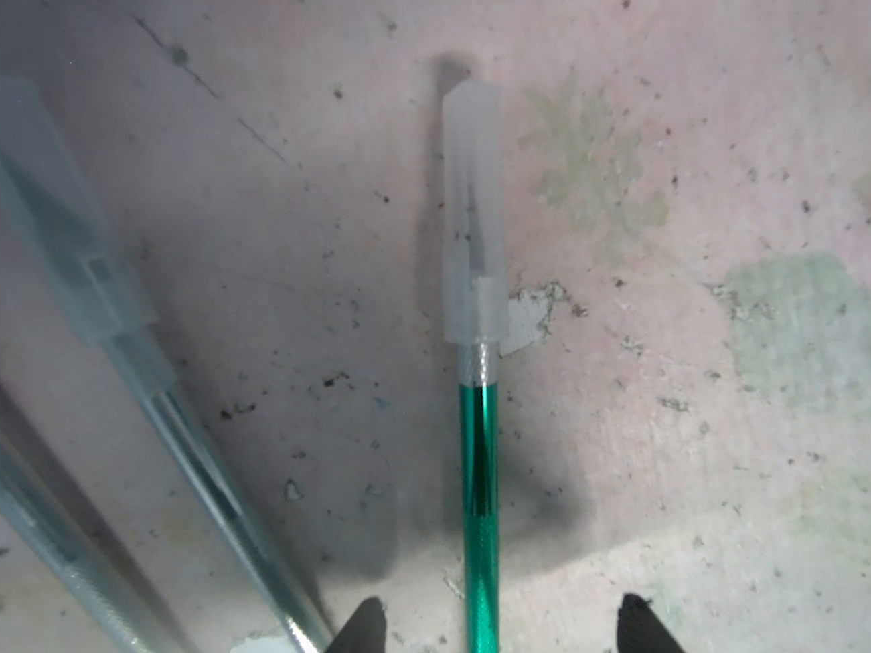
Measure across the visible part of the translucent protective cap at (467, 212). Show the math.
Actual size: about 1.1 cm
Edges: (445, 213), (503, 211)
Size in pixels = sqrt((503 - 445)^2 + (213 - 211)^2) = 58 px
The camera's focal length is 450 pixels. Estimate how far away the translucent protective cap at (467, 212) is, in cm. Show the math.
Depth = focal length * actual size / size in pixels = 450 * 1.1 / 58 = 8.5 cm
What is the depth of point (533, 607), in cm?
10.6
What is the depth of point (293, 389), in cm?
8.9
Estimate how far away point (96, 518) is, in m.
0.090
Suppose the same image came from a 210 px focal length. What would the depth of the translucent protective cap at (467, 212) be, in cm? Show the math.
Depth = focal length * actual size / size in pixels = 210 * 1.1 / 58 = 4.0 cm
